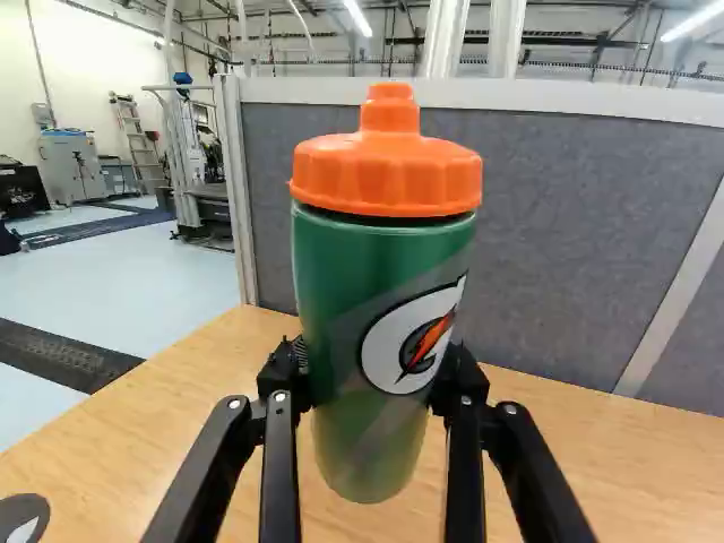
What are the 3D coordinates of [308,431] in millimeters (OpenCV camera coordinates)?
(-94, 222, 401)

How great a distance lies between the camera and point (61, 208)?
382.1cm

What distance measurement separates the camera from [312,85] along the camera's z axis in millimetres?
477

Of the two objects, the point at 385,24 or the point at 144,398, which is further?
the point at 385,24

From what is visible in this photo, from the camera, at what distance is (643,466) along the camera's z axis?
0.38 m

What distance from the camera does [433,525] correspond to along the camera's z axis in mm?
304

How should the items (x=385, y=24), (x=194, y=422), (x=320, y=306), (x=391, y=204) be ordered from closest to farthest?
(x=391, y=204), (x=320, y=306), (x=194, y=422), (x=385, y=24)

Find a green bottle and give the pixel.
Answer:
(362, 272)

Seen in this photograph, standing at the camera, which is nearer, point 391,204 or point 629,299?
point 391,204

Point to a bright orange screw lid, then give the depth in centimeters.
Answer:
(384,169), 6.9 centimeters

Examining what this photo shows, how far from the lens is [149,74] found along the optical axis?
197.01 inches

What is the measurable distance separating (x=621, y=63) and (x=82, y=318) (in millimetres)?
6948

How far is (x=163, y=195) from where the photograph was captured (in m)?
3.18

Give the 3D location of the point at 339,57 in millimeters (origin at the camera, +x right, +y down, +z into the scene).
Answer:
(-571, -4071, 4813)

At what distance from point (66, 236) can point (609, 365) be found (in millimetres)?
4612

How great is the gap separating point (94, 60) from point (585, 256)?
22.920 feet

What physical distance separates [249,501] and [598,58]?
6.25 metres

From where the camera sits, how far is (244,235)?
629 mm

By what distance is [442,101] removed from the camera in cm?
43.7
